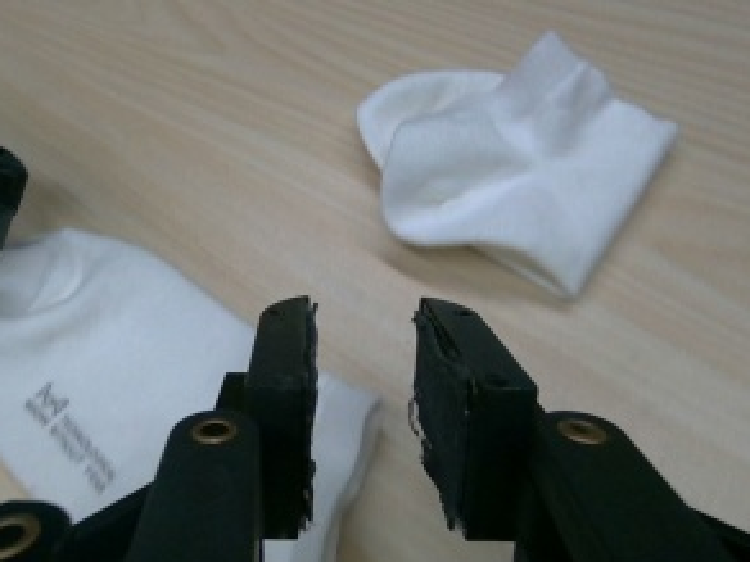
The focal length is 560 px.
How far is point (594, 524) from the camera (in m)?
0.050
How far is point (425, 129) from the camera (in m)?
0.181
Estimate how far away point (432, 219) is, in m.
0.180
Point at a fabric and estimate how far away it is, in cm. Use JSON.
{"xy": [517, 157], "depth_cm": 18.6}
